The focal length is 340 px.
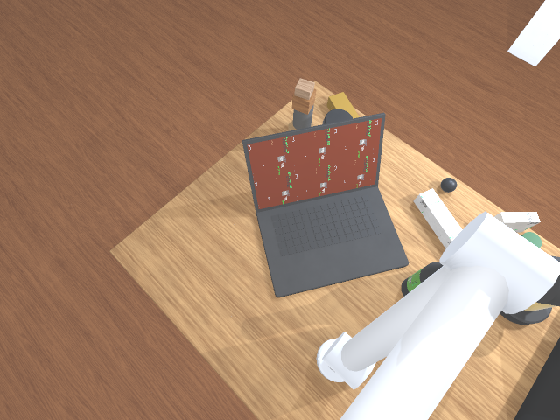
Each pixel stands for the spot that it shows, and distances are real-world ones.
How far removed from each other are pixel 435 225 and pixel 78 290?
63.87 inches

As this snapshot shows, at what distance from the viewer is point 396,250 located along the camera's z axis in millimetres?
832

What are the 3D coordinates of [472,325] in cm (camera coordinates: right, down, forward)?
(15.7, 9.5, 27.4)

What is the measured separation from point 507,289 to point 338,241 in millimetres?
555

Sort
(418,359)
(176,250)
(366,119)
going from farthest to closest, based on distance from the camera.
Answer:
(176,250)
(366,119)
(418,359)

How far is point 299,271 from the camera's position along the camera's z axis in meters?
0.808

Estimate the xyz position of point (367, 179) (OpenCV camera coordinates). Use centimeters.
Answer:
(23.2, -8.0, 88.4)

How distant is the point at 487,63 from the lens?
228.1 cm

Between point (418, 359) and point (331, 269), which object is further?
point (331, 269)

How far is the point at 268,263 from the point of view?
32.15 inches

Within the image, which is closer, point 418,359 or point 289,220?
point 418,359

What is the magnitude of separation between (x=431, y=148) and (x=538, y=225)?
687mm

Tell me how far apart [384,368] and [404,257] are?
0.589 meters

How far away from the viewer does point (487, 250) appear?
0.954ft

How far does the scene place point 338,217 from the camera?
34.11 inches

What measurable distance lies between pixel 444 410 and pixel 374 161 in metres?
0.574

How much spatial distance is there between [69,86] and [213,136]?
1041mm

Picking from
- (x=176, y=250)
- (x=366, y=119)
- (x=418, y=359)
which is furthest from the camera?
(x=176, y=250)

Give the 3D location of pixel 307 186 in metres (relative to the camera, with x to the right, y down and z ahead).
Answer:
(0.070, -0.059, 0.855)

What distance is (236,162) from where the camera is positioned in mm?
948

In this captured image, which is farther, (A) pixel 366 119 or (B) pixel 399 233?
(B) pixel 399 233

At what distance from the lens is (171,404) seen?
143.7 cm

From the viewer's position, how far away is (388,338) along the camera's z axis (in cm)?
44.8
